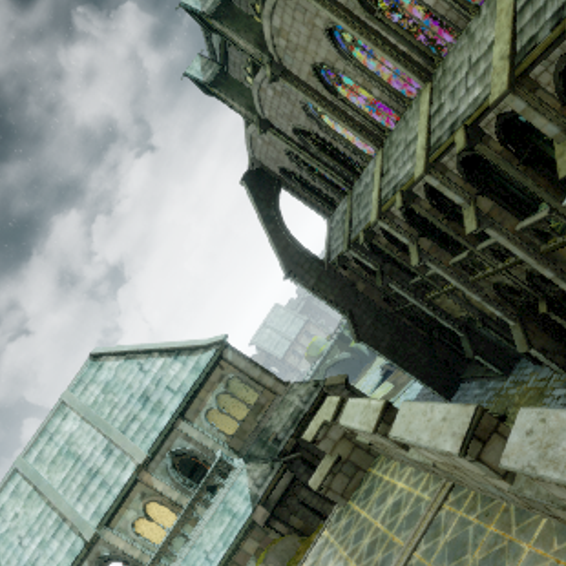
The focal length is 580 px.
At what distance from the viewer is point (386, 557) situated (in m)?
10.4

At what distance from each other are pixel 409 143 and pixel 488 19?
22.1ft

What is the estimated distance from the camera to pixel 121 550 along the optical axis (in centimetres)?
2763

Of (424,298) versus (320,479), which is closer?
(320,479)

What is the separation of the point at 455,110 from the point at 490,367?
18994mm

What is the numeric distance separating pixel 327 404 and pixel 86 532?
1892 centimetres

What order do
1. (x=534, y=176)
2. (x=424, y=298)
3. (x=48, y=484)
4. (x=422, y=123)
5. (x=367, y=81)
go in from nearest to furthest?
(x=534, y=176), (x=422, y=123), (x=367, y=81), (x=48, y=484), (x=424, y=298)

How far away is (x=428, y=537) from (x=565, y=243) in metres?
14.8

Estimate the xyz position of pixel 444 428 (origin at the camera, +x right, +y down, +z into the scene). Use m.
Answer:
(2.12, 1.92, 7.42)

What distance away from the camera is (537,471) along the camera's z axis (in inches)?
200

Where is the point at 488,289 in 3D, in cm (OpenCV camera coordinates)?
(985, 45, 2812)

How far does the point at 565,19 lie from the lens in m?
14.3

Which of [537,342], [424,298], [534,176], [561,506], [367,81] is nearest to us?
[561,506]

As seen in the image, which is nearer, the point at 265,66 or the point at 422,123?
the point at 422,123

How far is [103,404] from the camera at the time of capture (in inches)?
1235

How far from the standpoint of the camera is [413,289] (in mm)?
33980

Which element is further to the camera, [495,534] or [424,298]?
[424,298]

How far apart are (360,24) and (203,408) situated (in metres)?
18.5

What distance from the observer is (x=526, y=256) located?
22.5m

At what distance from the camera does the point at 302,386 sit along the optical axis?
29.8 metres

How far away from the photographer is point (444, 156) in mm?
21899

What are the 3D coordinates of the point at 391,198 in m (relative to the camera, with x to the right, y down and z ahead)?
(4.82, -3.57, 26.59)

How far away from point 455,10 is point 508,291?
13.4 m
